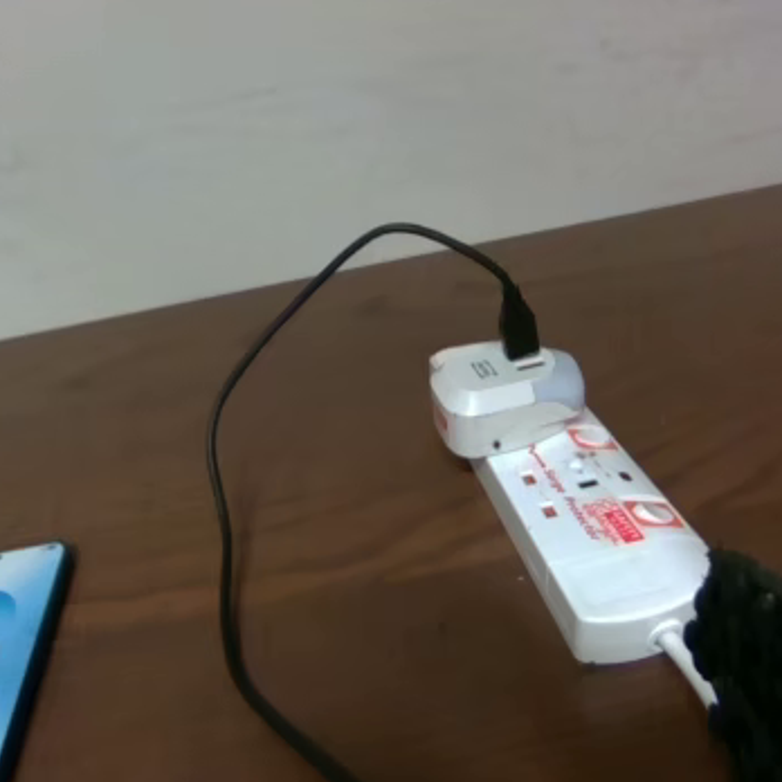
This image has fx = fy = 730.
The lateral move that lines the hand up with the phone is 13.6 cm to the left.
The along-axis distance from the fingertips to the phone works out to 18.2 cm.
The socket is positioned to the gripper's right.
